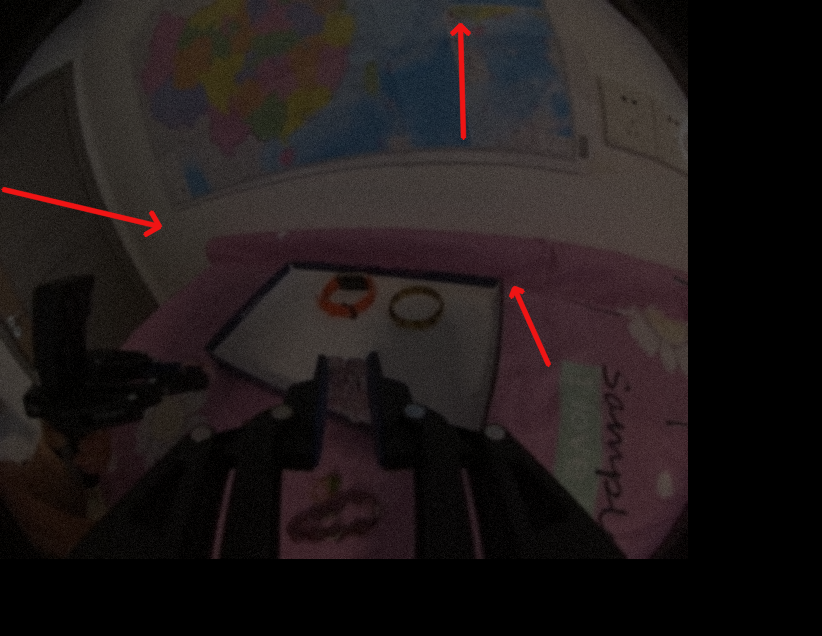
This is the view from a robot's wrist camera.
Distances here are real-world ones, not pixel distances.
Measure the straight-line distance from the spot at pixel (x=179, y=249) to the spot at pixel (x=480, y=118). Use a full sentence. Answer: Measured in 3D, the distance from the spot at pixel (x=179, y=249) to the spot at pixel (x=480, y=118) is 926 mm.
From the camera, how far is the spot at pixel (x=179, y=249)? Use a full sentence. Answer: The range from the camera to the spot at pixel (x=179, y=249) is 782 mm.
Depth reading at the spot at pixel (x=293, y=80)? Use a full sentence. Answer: The range from the camera to the spot at pixel (x=293, y=80) is 278 mm.
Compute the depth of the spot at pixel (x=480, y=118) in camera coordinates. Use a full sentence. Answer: From where the picture was taken, the spot at pixel (x=480, y=118) is about 219 mm away.
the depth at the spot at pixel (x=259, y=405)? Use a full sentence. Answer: The camera is separated from the spot at pixel (x=259, y=405) by 239 mm.
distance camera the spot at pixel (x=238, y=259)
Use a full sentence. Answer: The camera sees the spot at pixel (x=238, y=259) at a depth of 550 mm.
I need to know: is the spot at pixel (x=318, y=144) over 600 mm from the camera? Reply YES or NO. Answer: NO
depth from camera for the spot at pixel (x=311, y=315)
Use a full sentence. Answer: The estimated depth of the spot at pixel (x=311, y=315) from the camera is 325 mm.
